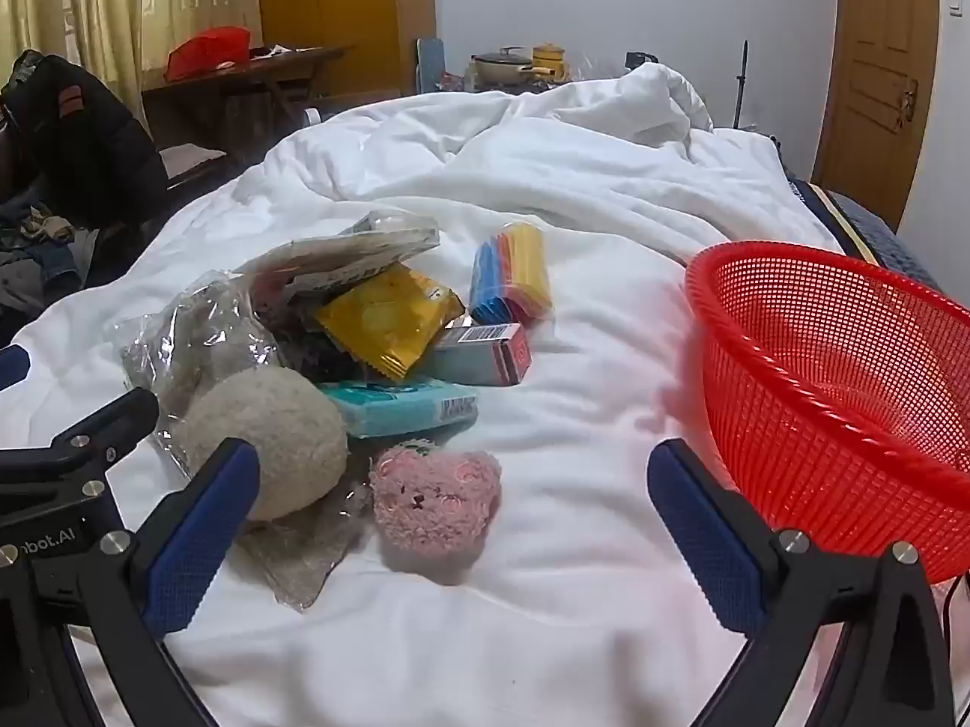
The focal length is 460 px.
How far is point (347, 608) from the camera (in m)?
0.15
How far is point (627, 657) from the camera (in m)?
0.11
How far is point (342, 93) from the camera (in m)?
2.20
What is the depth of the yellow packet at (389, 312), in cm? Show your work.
Real size ≈ 5.3 cm
Edges: (358, 285), (427, 346)
Size in pixels = √((427 - 358)² + (346 - 285)²) = 92 px
Depth = focal length × real size / size in pixels = 460 × 5.3 / 92 = 26.5 cm
